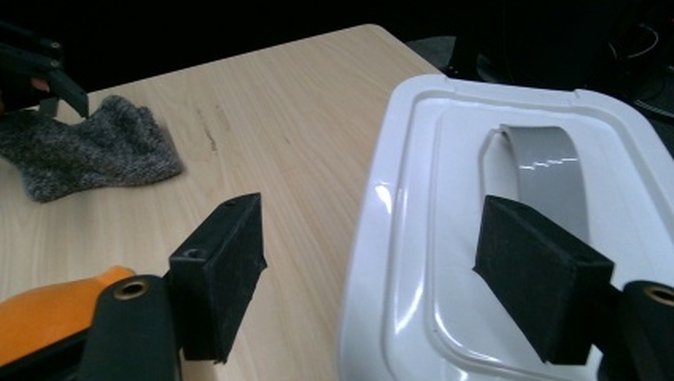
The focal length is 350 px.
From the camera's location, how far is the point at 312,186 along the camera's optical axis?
365 millimetres

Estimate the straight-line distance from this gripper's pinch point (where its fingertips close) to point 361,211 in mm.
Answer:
63

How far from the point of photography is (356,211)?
13.50 inches

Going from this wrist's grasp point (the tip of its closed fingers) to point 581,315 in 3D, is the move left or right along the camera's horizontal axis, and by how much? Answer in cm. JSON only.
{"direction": "right", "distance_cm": 3.9}

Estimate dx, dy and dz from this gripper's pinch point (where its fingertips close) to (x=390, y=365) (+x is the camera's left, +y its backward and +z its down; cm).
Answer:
(-1.2, -2.5, 6.3)

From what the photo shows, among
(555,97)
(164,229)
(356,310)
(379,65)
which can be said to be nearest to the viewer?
(356,310)

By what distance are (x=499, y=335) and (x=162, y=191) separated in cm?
34.0

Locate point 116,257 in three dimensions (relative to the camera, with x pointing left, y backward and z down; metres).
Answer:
(0.200, -0.312, 0.061)

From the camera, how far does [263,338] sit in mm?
265

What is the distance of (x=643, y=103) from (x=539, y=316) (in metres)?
1.994

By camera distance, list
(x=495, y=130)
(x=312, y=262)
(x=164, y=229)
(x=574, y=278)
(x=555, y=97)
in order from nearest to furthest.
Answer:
(x=574, y=278), (x=495, y=130), (x=555, y=97), (x=312, y=262), (x=164, y=229)

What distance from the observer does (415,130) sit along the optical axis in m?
0.222

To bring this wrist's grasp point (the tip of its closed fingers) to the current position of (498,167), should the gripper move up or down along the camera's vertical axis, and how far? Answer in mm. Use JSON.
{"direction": "up", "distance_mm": 20}

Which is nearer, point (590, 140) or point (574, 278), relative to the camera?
point (574, 278)

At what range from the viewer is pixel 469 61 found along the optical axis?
154.4 centimetres

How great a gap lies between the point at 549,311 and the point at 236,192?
0.327 meters

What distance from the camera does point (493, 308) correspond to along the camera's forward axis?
0.147 meters

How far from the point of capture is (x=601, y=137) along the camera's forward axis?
0.233 meters

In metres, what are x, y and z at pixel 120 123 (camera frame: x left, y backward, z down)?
(0.237, -0.376, -0.074)

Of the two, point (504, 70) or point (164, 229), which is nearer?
point (164, 229)

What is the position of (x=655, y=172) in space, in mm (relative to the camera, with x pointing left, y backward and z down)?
(-188, -202, -11)

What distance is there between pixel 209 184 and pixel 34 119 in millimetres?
177

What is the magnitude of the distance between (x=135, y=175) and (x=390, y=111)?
0.899 ft

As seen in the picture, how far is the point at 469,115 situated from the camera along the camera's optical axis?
0.783 ft

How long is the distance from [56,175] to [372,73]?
15.89 inches

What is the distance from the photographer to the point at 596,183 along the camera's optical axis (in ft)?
0.685

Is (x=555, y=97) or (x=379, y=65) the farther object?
(x=379, y=65)
